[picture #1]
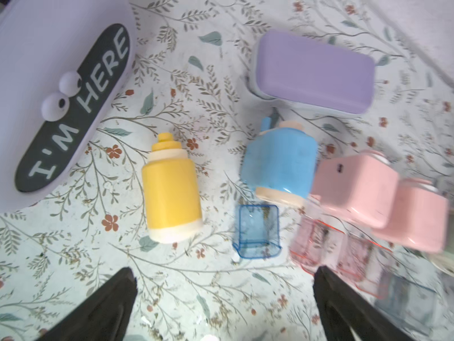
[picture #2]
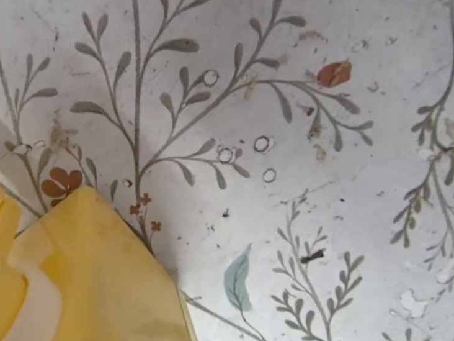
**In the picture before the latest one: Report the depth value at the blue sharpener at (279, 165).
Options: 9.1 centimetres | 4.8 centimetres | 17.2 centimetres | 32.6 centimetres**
17.2 centimetres

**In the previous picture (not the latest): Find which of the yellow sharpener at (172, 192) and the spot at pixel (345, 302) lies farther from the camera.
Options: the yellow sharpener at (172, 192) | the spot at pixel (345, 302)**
the yellow sharpener at (172, 192)

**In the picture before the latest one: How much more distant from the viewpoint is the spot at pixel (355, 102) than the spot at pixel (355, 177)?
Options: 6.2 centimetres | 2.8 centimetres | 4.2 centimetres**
4.2 centimetres

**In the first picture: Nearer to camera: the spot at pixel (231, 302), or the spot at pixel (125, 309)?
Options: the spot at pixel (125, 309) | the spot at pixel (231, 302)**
the spot at pixel (125, 309)

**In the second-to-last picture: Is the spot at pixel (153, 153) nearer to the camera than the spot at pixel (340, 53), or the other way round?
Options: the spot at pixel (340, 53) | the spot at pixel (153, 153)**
the spot at pixel (153, 153)

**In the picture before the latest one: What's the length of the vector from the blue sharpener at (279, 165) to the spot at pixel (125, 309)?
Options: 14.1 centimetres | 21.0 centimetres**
14.1 centimetres

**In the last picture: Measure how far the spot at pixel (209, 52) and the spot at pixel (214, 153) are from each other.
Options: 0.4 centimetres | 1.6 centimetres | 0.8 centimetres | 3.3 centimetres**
3.3 centimetres

